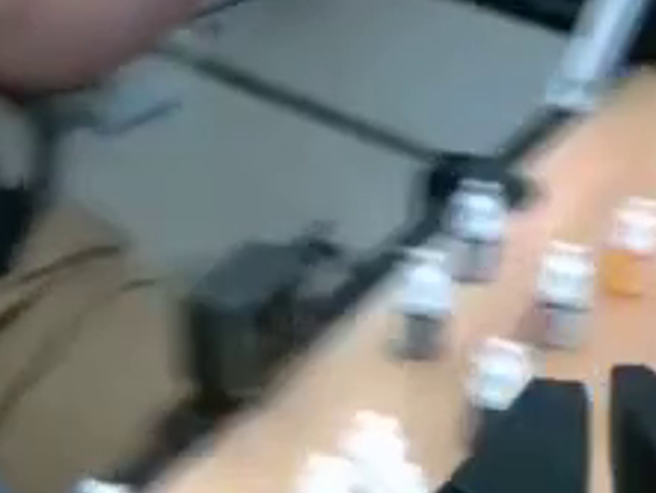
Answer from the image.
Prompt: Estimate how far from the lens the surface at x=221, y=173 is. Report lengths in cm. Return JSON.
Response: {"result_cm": 202.9}

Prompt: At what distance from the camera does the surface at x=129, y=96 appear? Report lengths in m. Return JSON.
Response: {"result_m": 0.860}

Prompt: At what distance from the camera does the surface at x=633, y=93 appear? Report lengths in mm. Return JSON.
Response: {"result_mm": 624}

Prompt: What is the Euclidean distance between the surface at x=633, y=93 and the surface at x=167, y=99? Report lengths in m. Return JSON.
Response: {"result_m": 0.435}

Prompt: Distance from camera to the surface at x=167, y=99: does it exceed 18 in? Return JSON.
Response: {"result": true}

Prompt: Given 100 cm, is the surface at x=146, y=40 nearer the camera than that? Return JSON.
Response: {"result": true}

